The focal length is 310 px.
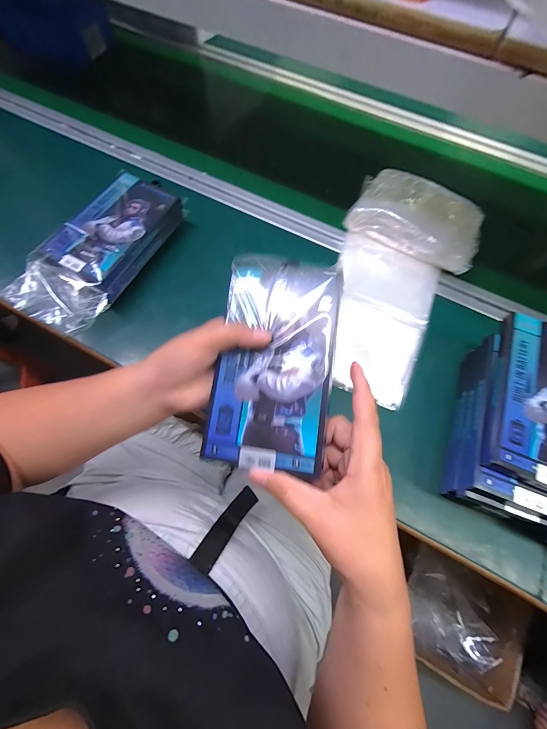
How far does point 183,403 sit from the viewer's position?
0.261m

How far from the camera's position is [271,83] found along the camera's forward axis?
0.774 meters

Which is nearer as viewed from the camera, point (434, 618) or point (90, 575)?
point (90, 575)

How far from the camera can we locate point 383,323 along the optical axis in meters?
0.385

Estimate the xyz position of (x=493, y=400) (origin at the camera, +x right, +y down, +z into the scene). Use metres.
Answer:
(0.209, 0.034, 0.291)

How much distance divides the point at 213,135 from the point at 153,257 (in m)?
0.647

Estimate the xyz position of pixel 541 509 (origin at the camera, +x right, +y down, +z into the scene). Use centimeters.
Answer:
(22.8, 12.3, 26.2)

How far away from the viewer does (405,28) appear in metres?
0.262

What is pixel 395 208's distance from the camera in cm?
41.3

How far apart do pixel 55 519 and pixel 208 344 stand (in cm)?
15.4

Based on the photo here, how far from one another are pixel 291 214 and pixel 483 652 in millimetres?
933

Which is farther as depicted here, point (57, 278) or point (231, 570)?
point (57, 278)

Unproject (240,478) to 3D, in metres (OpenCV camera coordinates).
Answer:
(-0.053, 0.180, 0.485)

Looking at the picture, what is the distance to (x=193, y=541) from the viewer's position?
0.317 metres

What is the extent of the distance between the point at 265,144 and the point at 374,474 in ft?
3.461

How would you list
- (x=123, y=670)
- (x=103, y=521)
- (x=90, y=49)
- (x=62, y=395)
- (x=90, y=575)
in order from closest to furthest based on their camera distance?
(x=123, y=670)
(x=90, y=575)
(x=103, y=521)
(x=62, y=395)
(x=90, y=49)

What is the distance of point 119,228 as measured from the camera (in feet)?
1.270

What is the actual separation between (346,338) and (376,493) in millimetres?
211

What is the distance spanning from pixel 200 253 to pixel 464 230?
0.372 meters

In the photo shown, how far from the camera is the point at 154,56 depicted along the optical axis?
81.7 cm

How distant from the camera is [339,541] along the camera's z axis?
204 mm

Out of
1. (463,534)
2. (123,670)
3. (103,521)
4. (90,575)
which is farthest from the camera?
(463,534)

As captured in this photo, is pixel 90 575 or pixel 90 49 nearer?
pixel 90 575
